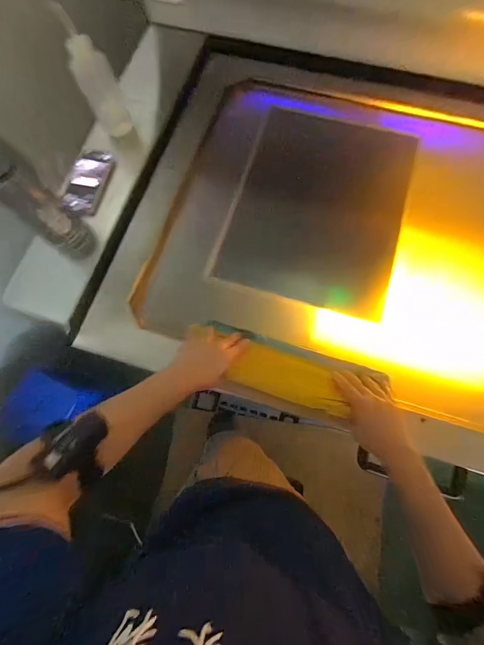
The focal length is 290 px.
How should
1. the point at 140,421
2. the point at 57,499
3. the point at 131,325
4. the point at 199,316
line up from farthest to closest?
1. the point at 199,316
2. the point at 131,325
3. the point at 140,421
4. the point at 57,499

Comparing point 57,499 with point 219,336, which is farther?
point 219,336

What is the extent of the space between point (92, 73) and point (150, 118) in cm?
28.2

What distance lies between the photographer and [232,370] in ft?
1.771

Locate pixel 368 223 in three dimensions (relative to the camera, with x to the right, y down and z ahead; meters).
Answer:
(0.403, -0.308, 0.942)

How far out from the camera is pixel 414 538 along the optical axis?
37.7 cm

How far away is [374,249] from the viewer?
967 millimetres

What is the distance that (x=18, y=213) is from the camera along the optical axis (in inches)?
21.29

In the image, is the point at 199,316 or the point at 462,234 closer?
the point at 199,316

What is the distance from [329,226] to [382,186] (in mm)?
198

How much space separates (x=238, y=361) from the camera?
21.44 inches

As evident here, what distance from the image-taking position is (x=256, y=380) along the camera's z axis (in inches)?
21.37

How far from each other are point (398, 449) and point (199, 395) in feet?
1.096

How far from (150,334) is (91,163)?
417 mm

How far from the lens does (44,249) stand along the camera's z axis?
0.660m

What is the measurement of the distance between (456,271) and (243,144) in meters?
0.981

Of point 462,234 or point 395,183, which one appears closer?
point 395,183

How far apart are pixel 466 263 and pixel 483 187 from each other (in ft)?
0.868

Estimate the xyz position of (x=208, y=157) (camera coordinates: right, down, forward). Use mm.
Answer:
(-84, -425, 809)

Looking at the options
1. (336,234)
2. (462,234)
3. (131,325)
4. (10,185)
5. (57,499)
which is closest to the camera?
(57,499)

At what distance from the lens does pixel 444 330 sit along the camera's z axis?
1.274 metres

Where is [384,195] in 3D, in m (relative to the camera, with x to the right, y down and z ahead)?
(0.420, -0.366, 0.873)

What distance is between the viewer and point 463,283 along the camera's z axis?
1.163 metres
